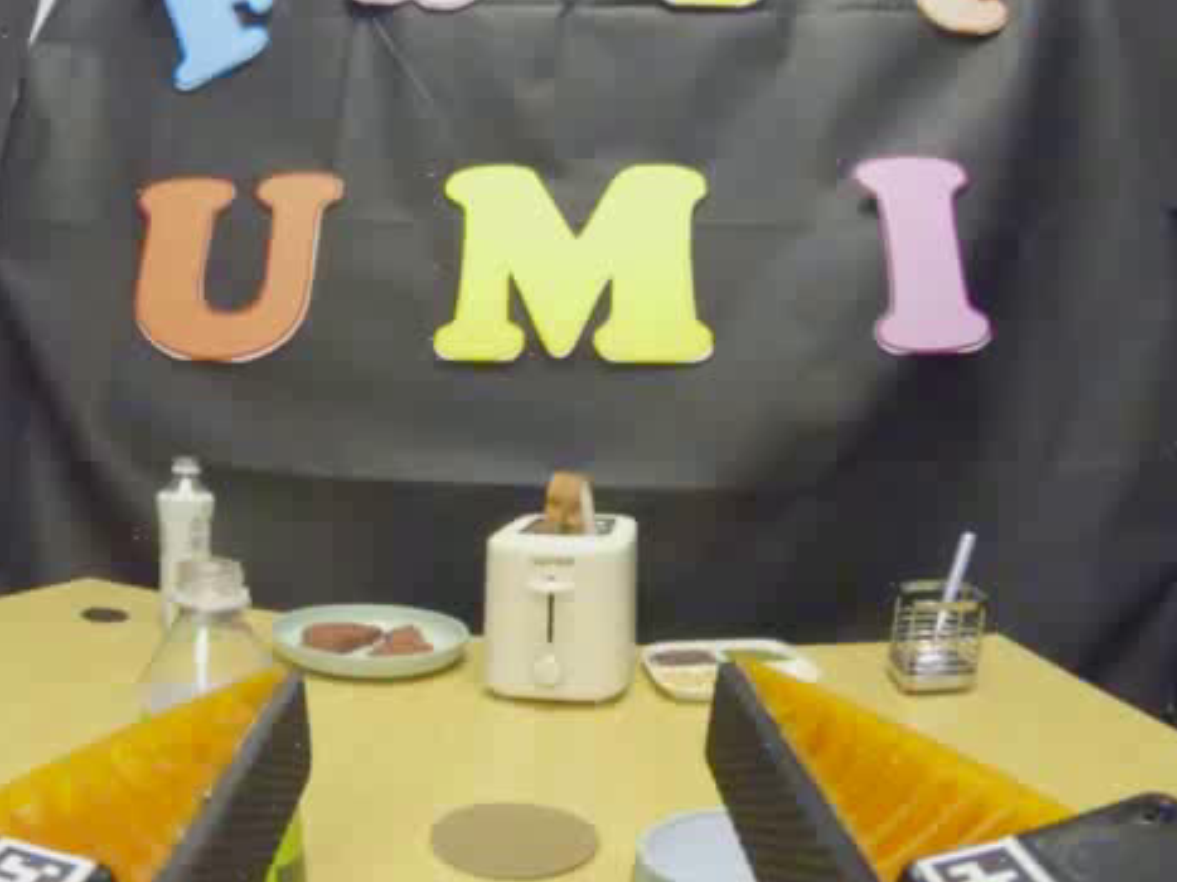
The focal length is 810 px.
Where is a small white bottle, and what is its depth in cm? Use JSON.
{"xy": [182, 532], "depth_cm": 78.3}
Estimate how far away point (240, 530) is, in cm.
100.6
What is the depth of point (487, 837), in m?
0.383
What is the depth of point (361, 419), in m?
1.017
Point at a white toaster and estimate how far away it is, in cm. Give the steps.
Location: (558, 606)
Opposite edges: (485, 608), (633, 608)
Apparent size = 633 − 485 = 148 px
Actual size ≈ 12.9 cm
Depth = focal length × actual size ÷ apparent size = 810 × 12.9 ÷ 148 = 70.6 cm
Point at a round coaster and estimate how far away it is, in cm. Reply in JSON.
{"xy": [512, 840], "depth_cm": 38.1}
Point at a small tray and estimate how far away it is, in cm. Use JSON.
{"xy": [684, 671], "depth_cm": 68.8}
